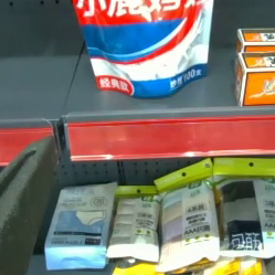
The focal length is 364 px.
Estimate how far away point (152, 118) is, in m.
0.36
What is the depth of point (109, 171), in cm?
82.1
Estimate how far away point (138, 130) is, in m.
0.36
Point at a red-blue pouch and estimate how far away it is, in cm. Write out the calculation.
Position in the image: (141, 23)
Endpoints: (82, 30), (210, 30)
Size in pixels = 210 − 82 = 128 px
Real size ≈ 13.1 cm
Depth = focal length × real size / size in pixels = 364 × 13.1 / 128 = 37.3 cm
